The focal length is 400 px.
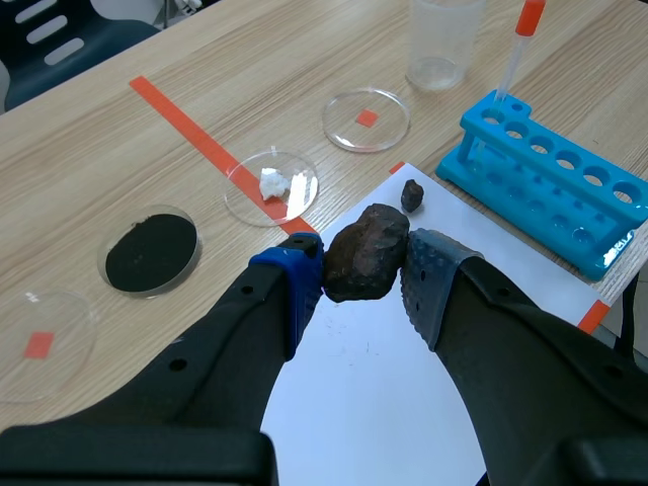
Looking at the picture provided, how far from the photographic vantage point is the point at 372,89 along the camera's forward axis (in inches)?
17.22

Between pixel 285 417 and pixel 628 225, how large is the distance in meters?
0.266

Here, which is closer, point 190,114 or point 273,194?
point 273,194

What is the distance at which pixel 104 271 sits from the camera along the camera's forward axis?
0.337 meters

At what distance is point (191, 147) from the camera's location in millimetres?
407

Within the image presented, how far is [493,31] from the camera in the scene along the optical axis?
1.577ft

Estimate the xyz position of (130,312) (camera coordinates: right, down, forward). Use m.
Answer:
(-0.159, 0.050, 0.319)

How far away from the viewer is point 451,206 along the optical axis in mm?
354

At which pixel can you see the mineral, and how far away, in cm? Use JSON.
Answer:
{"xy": [366, 255], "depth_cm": 13.2}

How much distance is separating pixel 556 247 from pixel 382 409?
0.186 m

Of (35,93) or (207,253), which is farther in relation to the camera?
(35,93)

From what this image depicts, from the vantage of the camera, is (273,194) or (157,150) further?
(157,150)

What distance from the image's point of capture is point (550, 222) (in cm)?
31.7

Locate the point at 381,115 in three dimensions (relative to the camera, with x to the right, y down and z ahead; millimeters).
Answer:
(56, -141, 417)

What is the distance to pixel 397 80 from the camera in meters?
0.443

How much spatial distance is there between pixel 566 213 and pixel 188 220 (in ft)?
1.053

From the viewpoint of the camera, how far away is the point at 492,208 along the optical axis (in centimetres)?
34.1

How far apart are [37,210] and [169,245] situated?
5.82 inches
